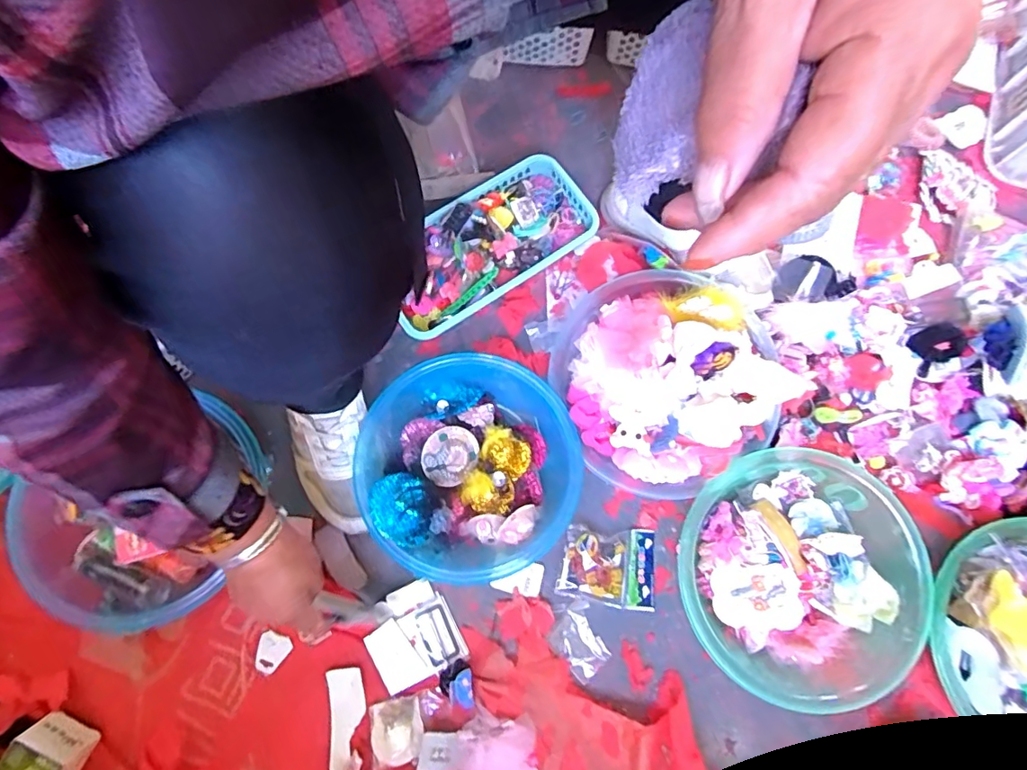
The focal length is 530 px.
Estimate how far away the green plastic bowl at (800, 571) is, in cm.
53.7
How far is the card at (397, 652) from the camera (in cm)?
54.0
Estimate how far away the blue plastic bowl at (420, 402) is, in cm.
55.3
